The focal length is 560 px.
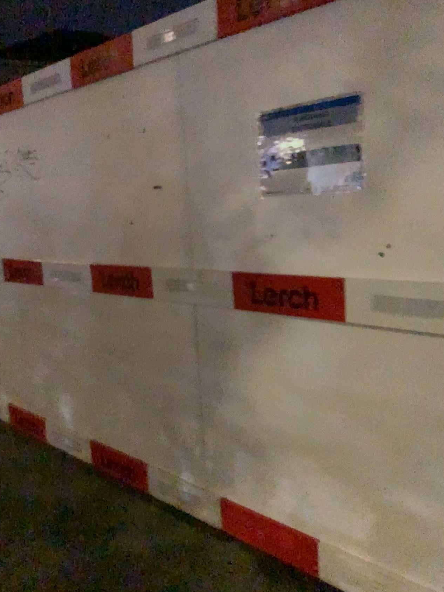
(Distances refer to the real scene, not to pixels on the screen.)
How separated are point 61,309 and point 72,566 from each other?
141 cm

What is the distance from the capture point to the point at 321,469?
80.7 inches

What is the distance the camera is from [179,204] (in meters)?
2.36

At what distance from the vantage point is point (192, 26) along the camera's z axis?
2.12m

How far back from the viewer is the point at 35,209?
10.6ft

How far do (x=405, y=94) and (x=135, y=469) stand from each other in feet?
7.04

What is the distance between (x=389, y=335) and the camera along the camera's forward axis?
177cm

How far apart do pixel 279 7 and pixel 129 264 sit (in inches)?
51.8

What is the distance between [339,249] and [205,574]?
135cm

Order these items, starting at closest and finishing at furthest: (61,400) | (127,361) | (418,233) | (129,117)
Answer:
(418,233), (129,117), (127,361), (61,400)

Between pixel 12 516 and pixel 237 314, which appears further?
pixel 12 516

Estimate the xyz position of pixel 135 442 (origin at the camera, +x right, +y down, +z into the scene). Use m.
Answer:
(-0.44, 0.75, 2.87)

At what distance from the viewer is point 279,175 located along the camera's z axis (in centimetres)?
197

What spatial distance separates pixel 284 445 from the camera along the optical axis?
2153 millimetres

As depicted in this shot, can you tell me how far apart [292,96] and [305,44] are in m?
0.17

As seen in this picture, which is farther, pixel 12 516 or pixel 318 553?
pixel 12 516

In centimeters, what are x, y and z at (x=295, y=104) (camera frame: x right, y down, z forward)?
(24, -64, 187)

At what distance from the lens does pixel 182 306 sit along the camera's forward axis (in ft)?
8.03

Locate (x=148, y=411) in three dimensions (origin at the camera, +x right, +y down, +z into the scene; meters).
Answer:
(-0.36, 0.56, 2.76)

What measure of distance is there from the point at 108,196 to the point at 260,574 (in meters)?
1.77

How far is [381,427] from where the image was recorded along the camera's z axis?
1.85 m

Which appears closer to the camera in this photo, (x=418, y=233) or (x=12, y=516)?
(x=418, y=233)

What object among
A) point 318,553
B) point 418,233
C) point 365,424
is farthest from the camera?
point 318,553
